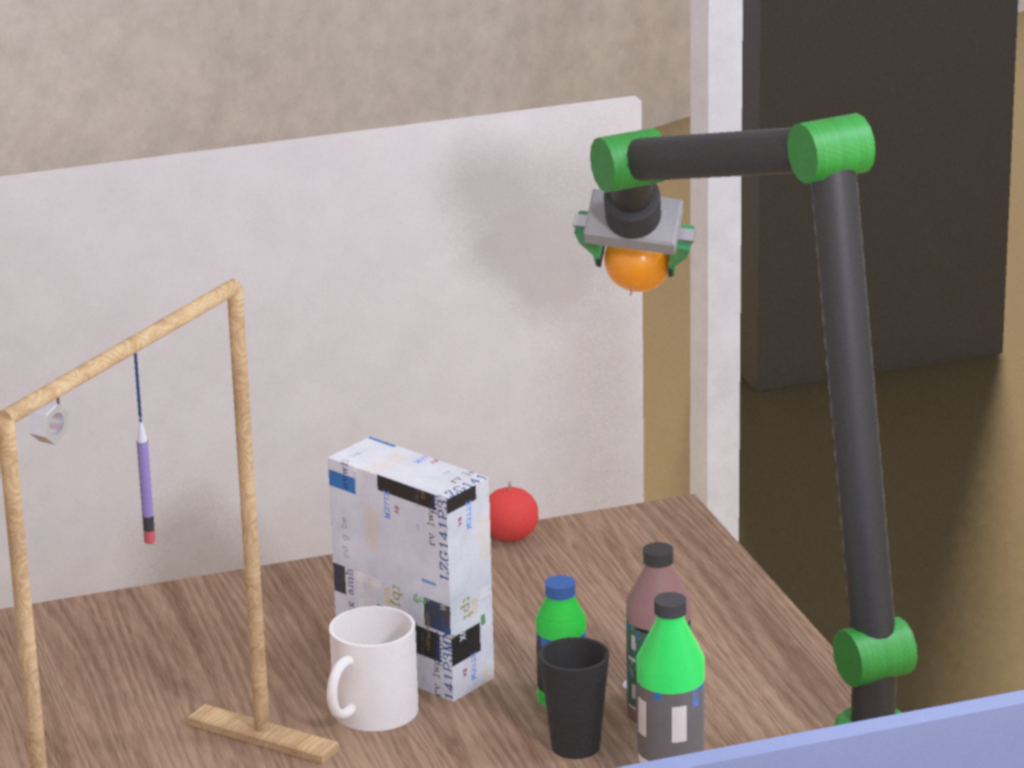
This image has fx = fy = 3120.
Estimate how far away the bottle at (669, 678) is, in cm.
289.1
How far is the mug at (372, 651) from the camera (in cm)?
317.0
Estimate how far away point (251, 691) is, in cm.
314.7
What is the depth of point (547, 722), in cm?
307.6
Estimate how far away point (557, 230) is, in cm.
358.7
